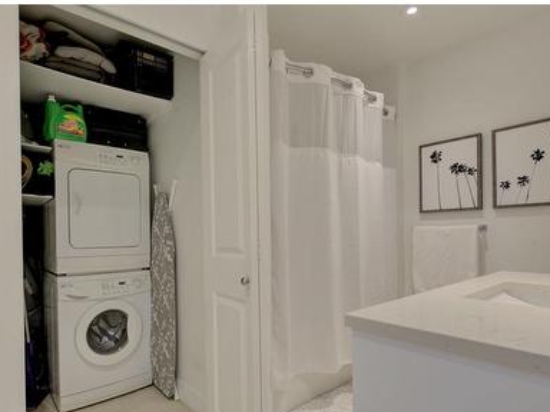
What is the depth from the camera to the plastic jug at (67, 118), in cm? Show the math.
Edge pixels: (50, 94), (50, 142)
Actual size parallel to the image plane ≈ 27.9 cm
Size in pixels = 142 - 94 = 48 px
Focal length ≈ 310 px
Depth = focal length * actual size / size in pixels = 310 * 27.9 / 48 = 180.2 cm
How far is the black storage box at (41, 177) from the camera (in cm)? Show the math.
Edge pixels: (36, 151), (36, 194)
Actual size parallel to the image plane ≈ 25.0 cm
Size in pixels = 194 - 151 = 43 px
Depth = focal length * actual size / size in pixels = 310 * 25.0 / 43 = 180.2 cm
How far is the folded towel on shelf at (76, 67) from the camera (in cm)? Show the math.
Edge pixels: (45, 60), (107, 77)
Actual size parallel to the image plane ≈ 34.9 cm
Size in pixels = sqrt((107 - 45)^2 + (77 - 60)^2) = 64 px
Depth = focal length * actual size / size in pixels = 310 * 34.9 / 64 = 169.0 cm
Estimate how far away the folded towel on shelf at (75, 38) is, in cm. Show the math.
Edge pixels: (39, 25), (102, 55)
Actual size parallel to the image plane ≈ 37.5 cm
Size in pixels = sqrt((102 - 39)^2 + (55 - 25)^2) = 70 px
Depth = focal length * actual size / size in pixels = 310 * 37.5 / 70 = 166.1 cm
